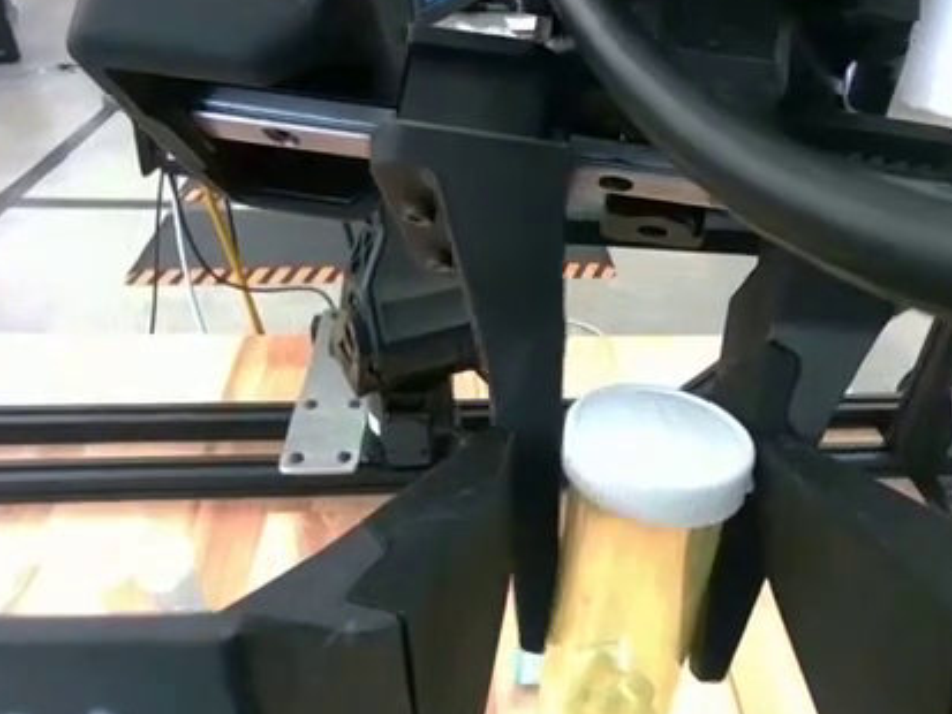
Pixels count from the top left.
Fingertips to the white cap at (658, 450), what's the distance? 1.3 cm
